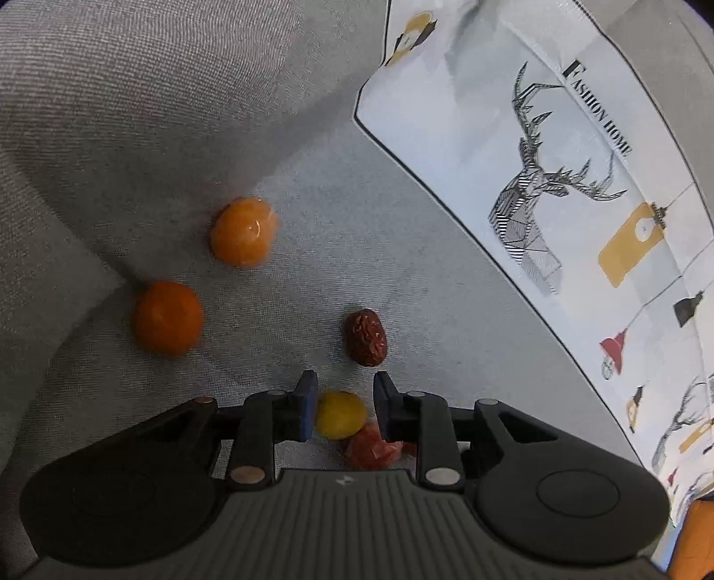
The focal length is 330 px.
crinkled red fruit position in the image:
(366,338)
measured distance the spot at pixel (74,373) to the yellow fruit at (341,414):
14.4 cm
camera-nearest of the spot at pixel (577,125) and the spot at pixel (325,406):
the spot at pixel (325,406)
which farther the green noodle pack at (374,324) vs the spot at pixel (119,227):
can't see any green noodle pack
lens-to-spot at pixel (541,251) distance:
31.0 cm
